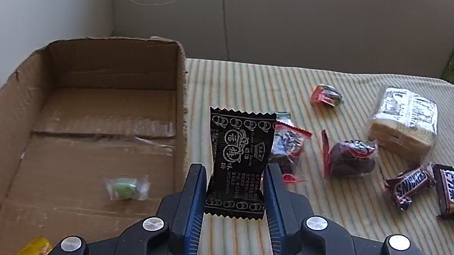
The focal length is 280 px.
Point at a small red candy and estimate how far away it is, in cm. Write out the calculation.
Location: (325, 95)
Edges: (311, 94), (342, 97)
Size in the image = sqrt((342 - 311)^2 + (97 - 94)^2) = 31 px
Actual size: about 3.9 cm
Distance from the camera = focal length * actual size / size in the image = 280 * 3.9 / 31 = 35.2 cm
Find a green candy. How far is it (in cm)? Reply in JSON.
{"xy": [126, 188], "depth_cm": 19.0}
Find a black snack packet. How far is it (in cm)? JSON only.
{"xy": [238, 164], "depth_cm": 11.0}
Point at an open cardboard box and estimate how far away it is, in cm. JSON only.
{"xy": [97, 156], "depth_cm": 22.2}
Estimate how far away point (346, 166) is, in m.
0.23
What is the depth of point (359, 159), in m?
0.23
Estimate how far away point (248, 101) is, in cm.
31.9
